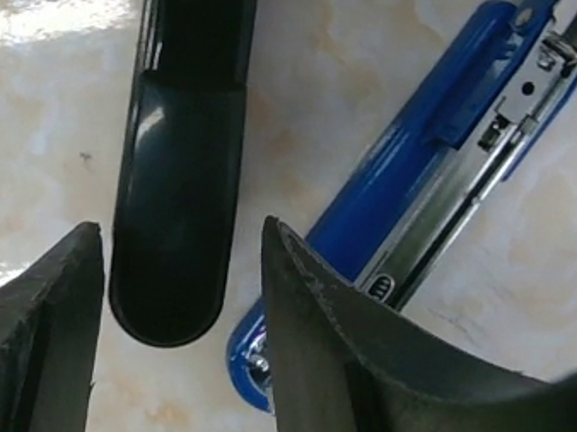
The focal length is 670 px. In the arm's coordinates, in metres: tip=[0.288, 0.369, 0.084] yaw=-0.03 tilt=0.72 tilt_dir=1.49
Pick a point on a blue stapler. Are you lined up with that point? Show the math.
Blue stapler: pixel (519, 57)
Spot straight below the gripper: (182, 234)
Error right in the picture ≈ 0.095 m
Error up in the picture ≈ 0.040 m
Picture right, in the arm's axes = (cos(yaw), sin(yaw)) = (cos(-0.03), sin(-0.03)) = (1.000, -0.030)
Picture up, in the arm's axes = (-sin(yaw), cos(yaw)) = (0.030, 1.000)
Move = error right · picture right + error up · picture up = 0.095 · (1.000, -0.030) + 0.040 · (0.030, 1.000) = (0.096, 0.037) m
Goal = tip + move = (0.288, 0.369) + (0.096, 0.037) = (0.384, 0.406) m
Length of the move = √(0.096² + 0.037²) = 0.103 m
Lined up (within 0.02 m)? 0.103 ≥ 0.02, so no
